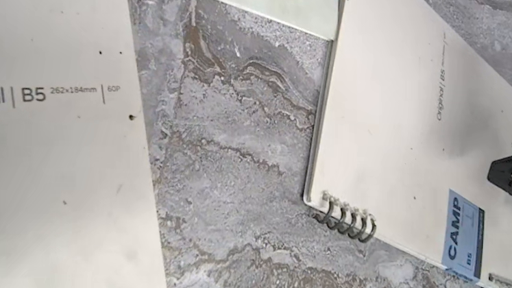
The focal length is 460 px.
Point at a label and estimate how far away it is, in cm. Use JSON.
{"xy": [464, 226], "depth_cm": 36.8}
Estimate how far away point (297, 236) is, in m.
0.263
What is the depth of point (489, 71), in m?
0.429
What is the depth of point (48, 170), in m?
0.186
